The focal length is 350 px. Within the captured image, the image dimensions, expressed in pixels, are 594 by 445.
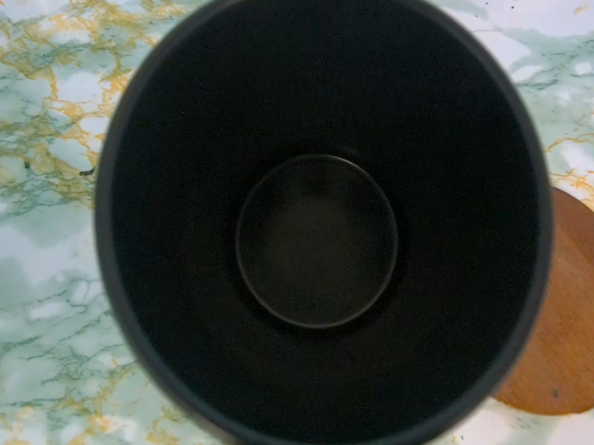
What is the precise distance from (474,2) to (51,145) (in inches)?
11.60

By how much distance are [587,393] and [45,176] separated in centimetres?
31.4

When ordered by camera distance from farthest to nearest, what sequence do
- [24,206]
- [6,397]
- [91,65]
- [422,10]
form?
[91,65]
[24,206]
[6,397]
[422,10]

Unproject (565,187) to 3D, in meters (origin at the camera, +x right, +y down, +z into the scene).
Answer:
(0.157, -0.019, 0.197)

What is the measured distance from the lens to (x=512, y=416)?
173 millimetres

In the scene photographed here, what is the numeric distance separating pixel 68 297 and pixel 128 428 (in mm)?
74

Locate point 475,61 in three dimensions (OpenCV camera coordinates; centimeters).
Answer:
(3.5, -2.9, 6.5)

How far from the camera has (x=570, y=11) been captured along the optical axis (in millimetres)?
226

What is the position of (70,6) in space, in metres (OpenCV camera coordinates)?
(-0.163, -0.147, 0.255)

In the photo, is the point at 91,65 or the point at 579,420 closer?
the point at 579,420

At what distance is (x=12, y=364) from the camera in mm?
198

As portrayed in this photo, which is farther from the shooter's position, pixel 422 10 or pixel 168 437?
pixel 168 437

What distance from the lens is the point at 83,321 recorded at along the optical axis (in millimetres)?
200

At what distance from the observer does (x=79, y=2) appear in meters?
0.256

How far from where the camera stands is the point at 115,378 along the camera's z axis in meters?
0.192

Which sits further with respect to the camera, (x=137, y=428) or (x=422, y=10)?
(x=137, y=428)

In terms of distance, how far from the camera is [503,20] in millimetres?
227

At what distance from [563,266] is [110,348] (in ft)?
0.788

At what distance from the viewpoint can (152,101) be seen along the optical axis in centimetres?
6.8

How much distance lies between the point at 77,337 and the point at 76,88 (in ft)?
0.487

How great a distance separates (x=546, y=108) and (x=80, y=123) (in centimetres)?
29.6

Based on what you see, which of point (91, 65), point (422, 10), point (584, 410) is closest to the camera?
point (422, 10)

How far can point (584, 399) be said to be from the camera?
0.163 m
